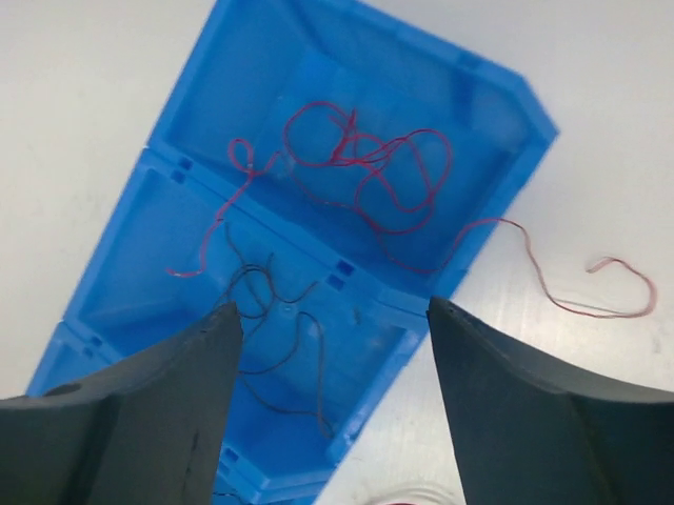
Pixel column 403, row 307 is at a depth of 26.1 cm.
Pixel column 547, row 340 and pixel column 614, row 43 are 23.3 cm apart.
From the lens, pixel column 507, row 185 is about 28.2 cm away.
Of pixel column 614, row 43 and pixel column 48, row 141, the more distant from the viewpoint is pixel column 48, row 141.
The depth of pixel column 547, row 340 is 32.5 cm.
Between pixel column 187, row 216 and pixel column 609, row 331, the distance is 35.6 cm.
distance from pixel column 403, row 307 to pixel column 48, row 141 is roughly 44.9 cm
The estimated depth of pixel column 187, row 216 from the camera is 35.9 cm.
